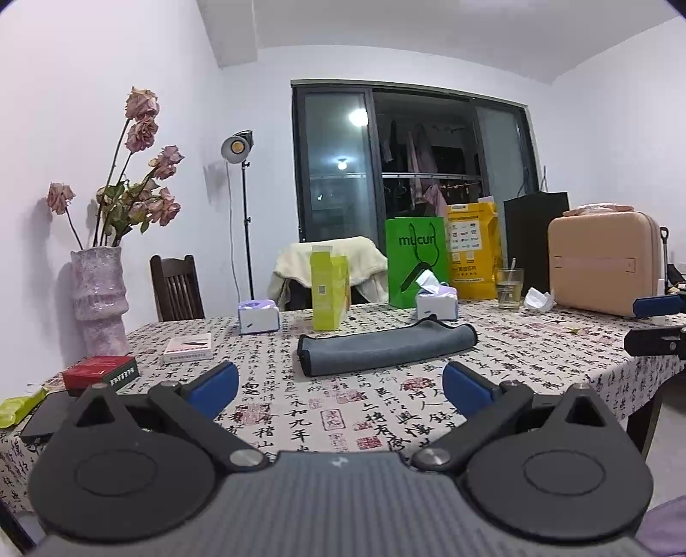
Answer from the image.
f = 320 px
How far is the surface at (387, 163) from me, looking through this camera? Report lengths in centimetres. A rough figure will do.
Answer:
341
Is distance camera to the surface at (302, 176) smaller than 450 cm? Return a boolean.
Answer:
true
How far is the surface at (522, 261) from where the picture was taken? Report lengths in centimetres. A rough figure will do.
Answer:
93
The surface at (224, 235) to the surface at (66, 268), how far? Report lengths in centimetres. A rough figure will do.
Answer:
161
